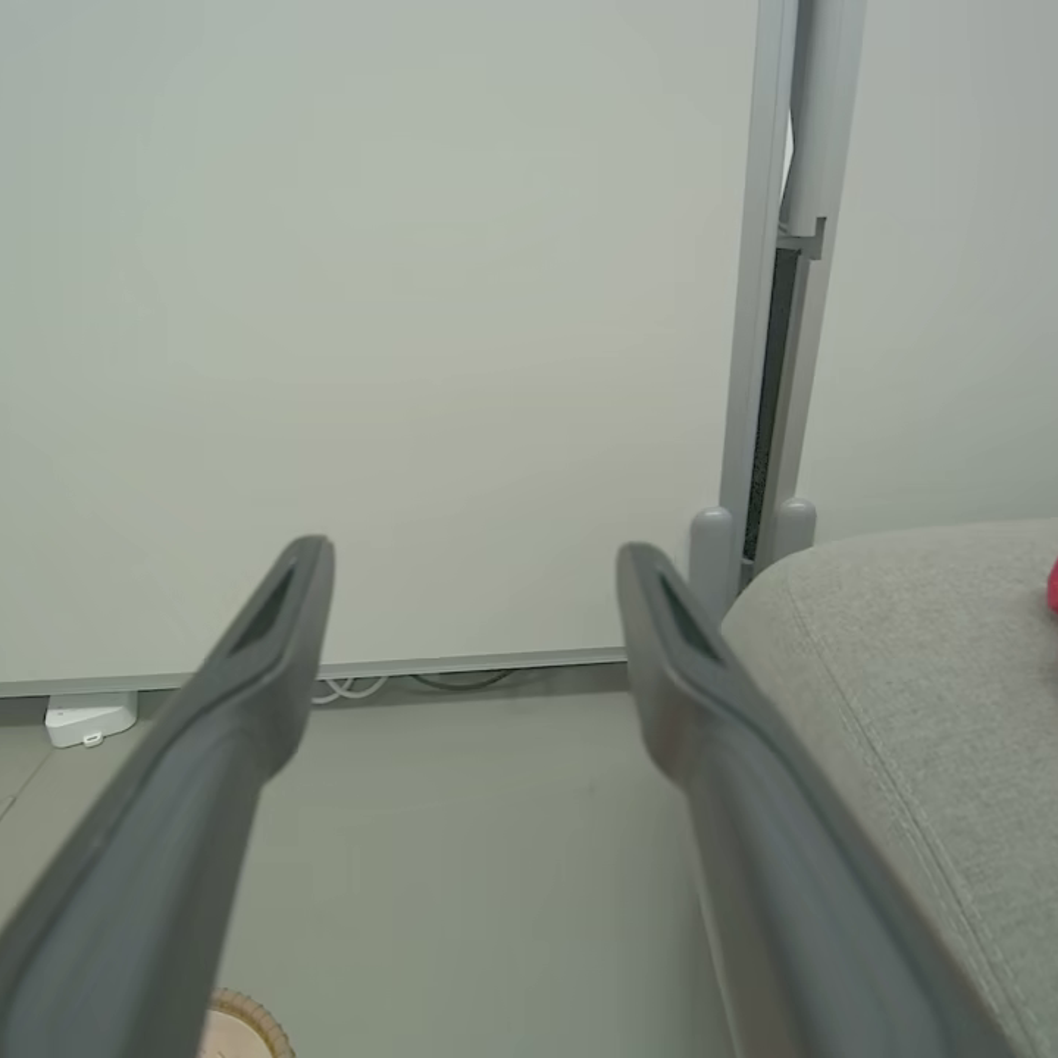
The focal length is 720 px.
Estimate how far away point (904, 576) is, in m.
0.382
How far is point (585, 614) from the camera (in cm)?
75.4
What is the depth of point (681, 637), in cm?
8.7
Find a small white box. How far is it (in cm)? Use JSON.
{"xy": [84, 717], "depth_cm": 80.4}
